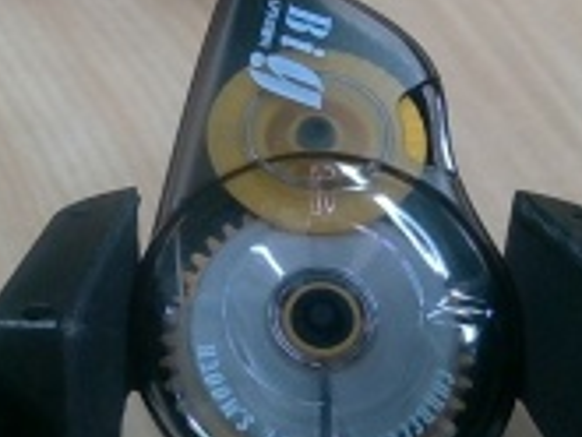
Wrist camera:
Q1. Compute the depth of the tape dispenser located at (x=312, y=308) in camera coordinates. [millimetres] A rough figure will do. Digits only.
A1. 83

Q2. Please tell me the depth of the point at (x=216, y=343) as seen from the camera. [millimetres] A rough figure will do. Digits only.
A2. 84

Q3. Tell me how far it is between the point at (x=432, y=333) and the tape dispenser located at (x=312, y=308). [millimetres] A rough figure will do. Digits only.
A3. 13

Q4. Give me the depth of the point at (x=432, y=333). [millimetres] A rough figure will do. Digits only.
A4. 83

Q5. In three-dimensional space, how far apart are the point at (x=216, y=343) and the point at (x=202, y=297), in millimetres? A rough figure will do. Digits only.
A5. 5

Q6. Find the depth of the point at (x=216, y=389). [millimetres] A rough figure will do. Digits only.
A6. 83

